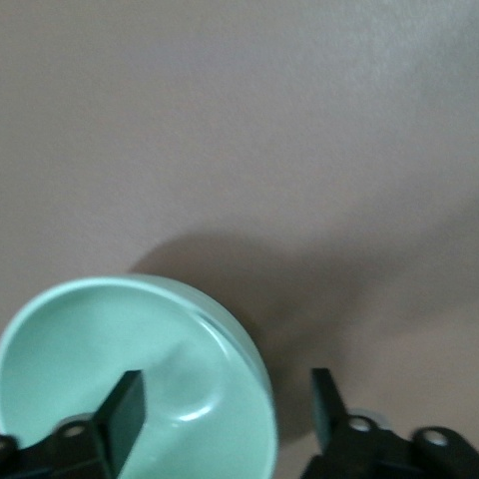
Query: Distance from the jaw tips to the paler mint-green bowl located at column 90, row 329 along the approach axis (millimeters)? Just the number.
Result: 28
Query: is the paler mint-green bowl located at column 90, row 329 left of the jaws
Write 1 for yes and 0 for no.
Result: 1
